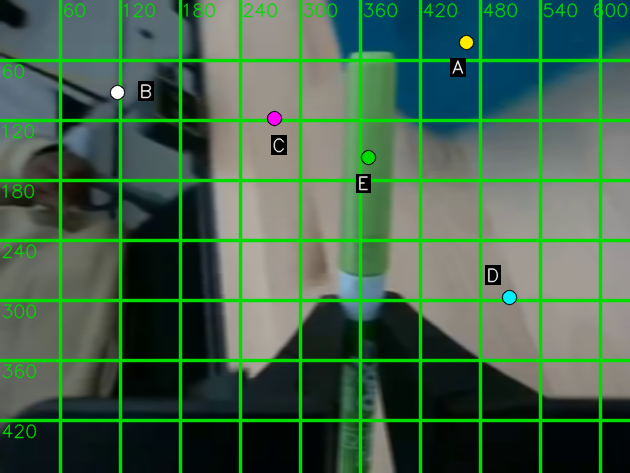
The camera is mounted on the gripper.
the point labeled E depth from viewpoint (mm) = 83
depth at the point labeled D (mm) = 185
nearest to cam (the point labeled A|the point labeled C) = point labeled A
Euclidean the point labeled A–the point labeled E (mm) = 114
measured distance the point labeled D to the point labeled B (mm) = 2684
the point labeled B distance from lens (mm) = 2422
